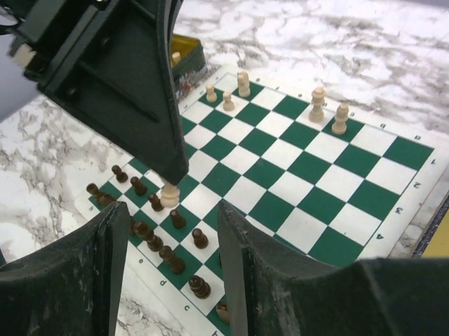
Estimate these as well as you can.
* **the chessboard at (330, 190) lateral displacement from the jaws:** right: 17 centimetres
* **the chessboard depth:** 33 centimetres
